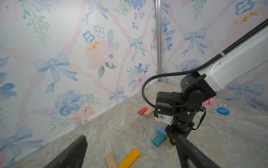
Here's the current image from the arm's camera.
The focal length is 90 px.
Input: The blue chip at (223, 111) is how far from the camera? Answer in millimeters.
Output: Approx. 498 millimeters
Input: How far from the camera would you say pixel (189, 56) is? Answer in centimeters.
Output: Approx. 71.5 centimeters
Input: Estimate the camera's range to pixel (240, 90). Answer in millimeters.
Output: Approx. 554 millimeters
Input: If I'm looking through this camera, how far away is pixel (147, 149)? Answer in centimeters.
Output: Approx. 40.0 centimeters
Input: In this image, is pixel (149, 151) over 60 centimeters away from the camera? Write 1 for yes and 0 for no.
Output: 0
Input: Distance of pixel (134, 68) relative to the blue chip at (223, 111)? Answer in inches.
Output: Approx. 24.1 inches
